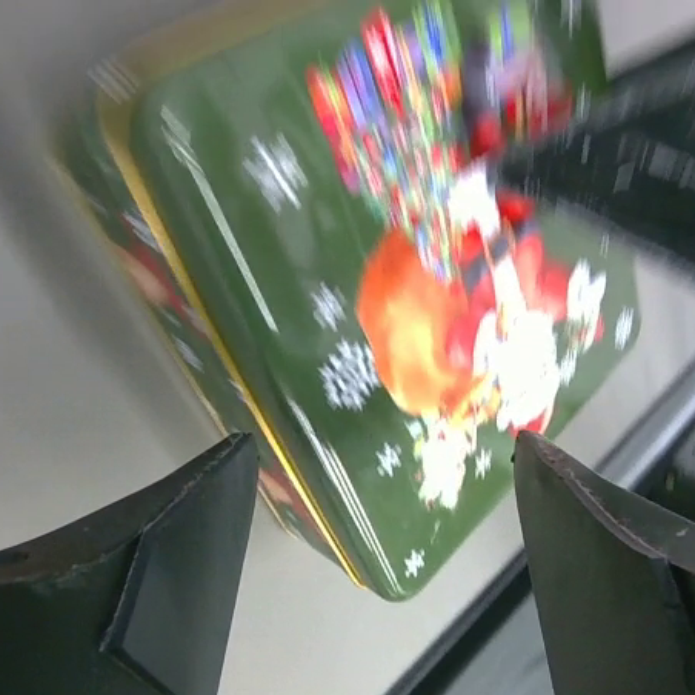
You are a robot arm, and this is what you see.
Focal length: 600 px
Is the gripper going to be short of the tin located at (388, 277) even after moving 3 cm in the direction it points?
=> Yep
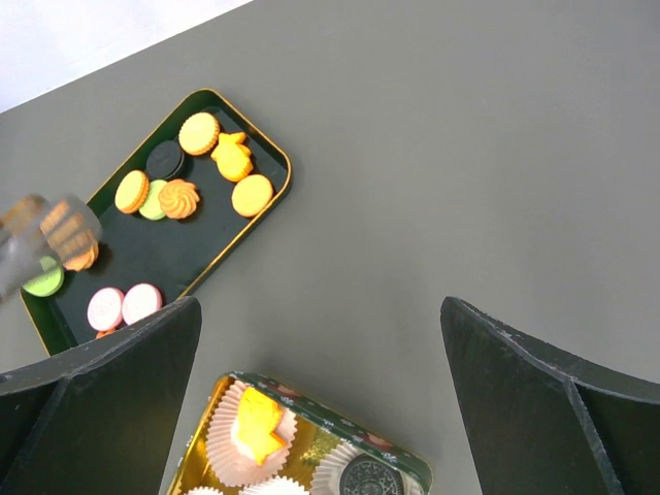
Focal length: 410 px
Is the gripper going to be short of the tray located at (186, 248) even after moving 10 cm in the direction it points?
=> Yep
